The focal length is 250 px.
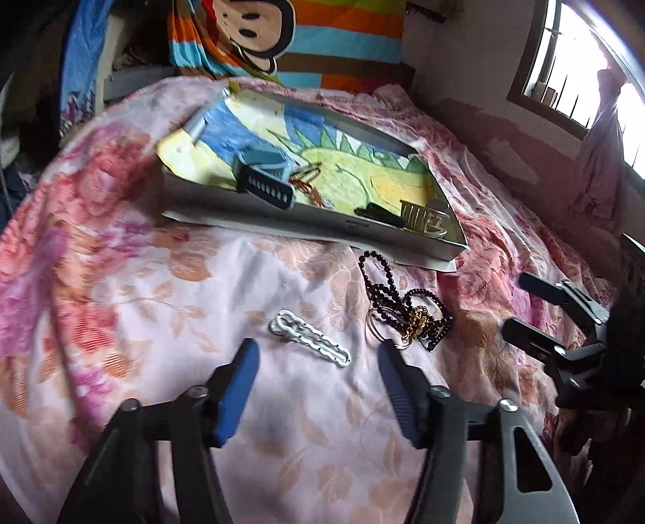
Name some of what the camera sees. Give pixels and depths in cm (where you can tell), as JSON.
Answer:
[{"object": "black clip", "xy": [379, 212], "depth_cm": 26.5}, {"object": "thin metal ring", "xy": [377, 327]}, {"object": "window", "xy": [584, 60]}]

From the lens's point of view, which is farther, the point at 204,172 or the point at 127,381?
the point at 204,172

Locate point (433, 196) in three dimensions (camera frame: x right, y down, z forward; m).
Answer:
(0.180, -0.132, 0.343)

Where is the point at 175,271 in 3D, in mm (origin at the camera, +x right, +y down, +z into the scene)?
(-94, -6, 144)

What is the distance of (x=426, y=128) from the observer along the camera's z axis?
1.063 metres

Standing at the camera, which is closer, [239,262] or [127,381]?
[127,381]

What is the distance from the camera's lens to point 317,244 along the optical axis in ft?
0.704

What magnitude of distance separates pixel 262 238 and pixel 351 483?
7.14 inches

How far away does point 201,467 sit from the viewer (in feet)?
0.142

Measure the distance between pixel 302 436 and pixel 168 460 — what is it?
0.241 feet

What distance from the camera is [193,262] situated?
0.507 ft

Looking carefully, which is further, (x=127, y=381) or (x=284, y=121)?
(x=284, y=121)

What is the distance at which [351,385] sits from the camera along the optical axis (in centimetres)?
15.0

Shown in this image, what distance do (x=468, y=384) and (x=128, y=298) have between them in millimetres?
255

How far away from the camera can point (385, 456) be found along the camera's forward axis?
0.356 ft

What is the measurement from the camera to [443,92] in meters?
1.154

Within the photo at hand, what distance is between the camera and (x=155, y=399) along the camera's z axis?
9.7cm

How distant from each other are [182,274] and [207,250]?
0.028 m
